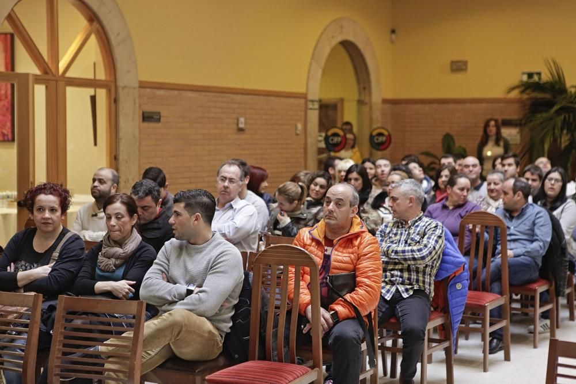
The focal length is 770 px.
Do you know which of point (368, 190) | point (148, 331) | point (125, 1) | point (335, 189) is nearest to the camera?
point (148, 331)

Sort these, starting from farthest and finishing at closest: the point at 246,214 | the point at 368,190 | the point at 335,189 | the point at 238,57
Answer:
the point at 238,57
the point at 368,190
the point at 246,214
the point at 335,189

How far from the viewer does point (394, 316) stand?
4.88m

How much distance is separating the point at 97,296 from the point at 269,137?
724 centimetres

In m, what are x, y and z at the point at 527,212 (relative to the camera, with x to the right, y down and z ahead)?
(1.97, 0.17, 6.29)

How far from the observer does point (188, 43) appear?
31.7 ft

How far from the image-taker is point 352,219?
4.48m

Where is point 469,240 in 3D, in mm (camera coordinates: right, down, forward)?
(1444, 390, 6117)

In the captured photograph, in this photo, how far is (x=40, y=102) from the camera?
25.6 feet

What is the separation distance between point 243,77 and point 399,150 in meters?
5.29

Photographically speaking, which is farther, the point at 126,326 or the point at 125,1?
the point at 125,1

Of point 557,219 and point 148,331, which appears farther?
point 557,219

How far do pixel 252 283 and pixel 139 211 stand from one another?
1558mm

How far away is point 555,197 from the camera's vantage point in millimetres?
7109

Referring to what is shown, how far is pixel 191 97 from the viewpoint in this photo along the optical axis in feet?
32.0

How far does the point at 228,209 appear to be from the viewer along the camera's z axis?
5.89 meters

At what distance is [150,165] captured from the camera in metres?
9.14

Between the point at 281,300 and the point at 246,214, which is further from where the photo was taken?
the point at 246,214

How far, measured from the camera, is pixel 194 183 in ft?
32.3

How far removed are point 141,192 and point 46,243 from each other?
801 millimetres

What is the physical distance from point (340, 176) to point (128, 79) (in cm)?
267

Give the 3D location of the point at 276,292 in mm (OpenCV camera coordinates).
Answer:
(-69, 615, 4711)

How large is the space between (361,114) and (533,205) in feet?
27.1
